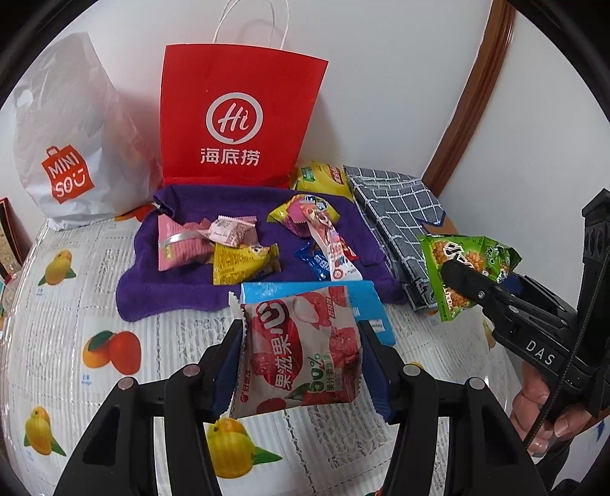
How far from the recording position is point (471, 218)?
526mm

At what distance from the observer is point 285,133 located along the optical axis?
0.322 m

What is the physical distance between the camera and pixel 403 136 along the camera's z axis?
1.665 ft

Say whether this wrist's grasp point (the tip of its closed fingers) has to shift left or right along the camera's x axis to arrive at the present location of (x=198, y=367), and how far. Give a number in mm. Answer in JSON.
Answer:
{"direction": "left", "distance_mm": 37}

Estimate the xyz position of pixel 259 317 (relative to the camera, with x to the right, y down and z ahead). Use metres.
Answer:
(-0.020, 0.025, 0.110)

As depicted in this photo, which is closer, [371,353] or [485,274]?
[371,353]

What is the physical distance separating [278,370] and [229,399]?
0.027 meters

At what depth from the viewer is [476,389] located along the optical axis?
5.6 centimetres

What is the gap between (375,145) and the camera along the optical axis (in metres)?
0.517

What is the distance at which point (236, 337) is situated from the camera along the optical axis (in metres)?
0.098

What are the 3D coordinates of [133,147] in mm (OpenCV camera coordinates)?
(-261, -184, 264)

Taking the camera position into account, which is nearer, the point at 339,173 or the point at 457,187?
the point at 339,173

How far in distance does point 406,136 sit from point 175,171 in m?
0.552

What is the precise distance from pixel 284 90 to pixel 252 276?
263 millimetres

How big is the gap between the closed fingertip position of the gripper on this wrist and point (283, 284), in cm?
11.2

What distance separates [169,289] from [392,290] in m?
0.295

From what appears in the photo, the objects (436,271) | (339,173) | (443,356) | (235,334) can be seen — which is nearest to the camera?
(235,334)

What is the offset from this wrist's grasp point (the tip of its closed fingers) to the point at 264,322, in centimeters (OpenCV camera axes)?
(-1.7, -0.7, -2.2)

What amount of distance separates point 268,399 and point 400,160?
0.661 m

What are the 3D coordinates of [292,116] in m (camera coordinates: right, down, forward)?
(-0.011, -0.223, 0.301)

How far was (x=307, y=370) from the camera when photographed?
100 millimetres

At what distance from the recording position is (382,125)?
0.472 meters

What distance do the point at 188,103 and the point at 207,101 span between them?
0.029m

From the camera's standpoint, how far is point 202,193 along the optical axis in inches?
13.99

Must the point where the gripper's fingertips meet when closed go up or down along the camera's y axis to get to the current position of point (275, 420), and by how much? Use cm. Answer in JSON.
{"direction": "down", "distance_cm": 12.1}

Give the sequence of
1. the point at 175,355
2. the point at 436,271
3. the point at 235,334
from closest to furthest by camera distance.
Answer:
the point at 235,334 < the point at 436,271 < the point at 175,355
